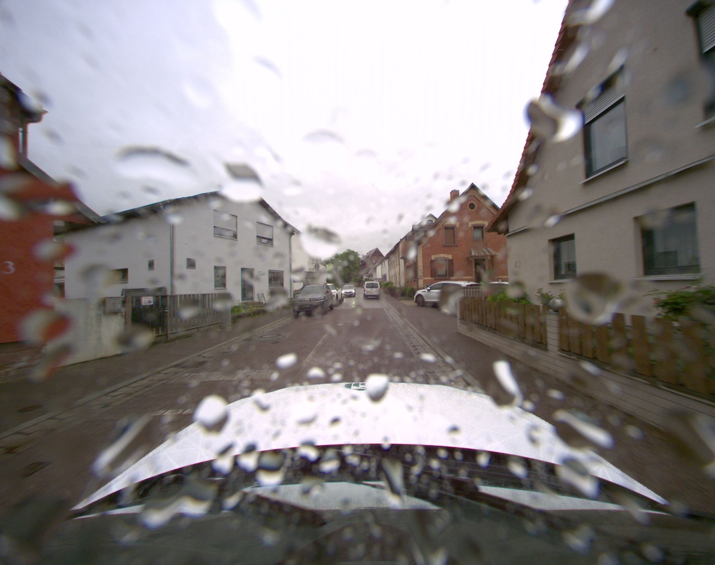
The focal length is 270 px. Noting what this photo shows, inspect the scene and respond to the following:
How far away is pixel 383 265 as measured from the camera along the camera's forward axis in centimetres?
6462

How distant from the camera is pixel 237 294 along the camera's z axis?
15.8 metres

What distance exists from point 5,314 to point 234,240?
11853 millimetres

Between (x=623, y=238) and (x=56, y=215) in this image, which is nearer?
(x=623, y=238)

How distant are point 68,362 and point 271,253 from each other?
13.8 metres

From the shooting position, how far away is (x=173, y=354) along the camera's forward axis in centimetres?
630

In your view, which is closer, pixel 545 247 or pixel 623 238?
pixel 623 238

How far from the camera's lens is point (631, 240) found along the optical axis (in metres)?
4.39

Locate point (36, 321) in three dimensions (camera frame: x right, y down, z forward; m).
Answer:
(-5.95, 0.73, 4.88)

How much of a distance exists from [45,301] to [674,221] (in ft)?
35.3

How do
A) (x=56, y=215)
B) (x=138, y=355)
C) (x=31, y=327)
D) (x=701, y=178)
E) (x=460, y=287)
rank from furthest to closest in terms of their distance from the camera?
(x=460, y=287)
(x=138, y=355)
(x=56, y=215)
(x=31, y=327)
(x=701, y=178)

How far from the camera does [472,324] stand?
21.9ft

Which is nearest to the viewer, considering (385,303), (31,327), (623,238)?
(623,238)

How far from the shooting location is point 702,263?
3468 mm

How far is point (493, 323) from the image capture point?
18.7 ft

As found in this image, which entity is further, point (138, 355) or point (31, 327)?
point (138, 355)

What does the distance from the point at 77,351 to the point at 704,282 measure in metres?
10.5

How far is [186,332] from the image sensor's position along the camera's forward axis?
857 cm

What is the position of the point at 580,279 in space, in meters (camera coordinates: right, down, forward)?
(4.41, -0.04, 5.42)

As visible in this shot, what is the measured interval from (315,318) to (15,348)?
357 inches

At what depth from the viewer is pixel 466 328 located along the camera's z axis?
7131 mm

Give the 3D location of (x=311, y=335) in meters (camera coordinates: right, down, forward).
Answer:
(-1.58, 1.68, 8.31)

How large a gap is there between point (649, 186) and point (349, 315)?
11.4 metres
